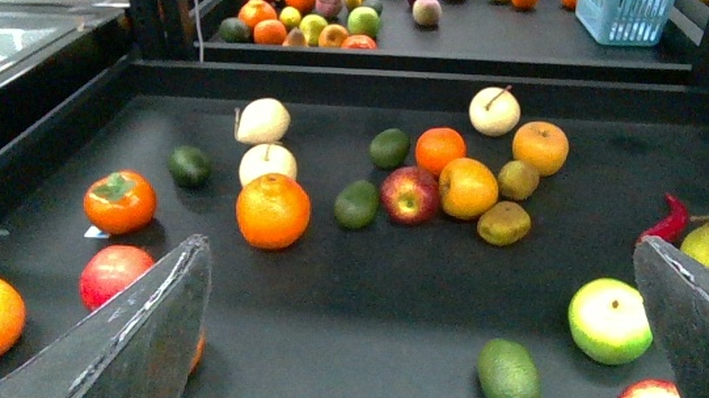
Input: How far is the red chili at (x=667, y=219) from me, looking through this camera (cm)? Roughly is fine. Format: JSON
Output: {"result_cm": 72}
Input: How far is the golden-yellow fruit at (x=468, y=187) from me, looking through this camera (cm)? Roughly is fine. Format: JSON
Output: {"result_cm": 71}
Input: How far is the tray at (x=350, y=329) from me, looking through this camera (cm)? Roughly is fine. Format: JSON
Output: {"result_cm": 58}
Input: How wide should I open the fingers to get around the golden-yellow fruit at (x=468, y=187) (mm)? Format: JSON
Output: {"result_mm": 82}
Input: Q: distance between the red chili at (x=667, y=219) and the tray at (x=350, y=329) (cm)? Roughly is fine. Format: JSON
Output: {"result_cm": 46}
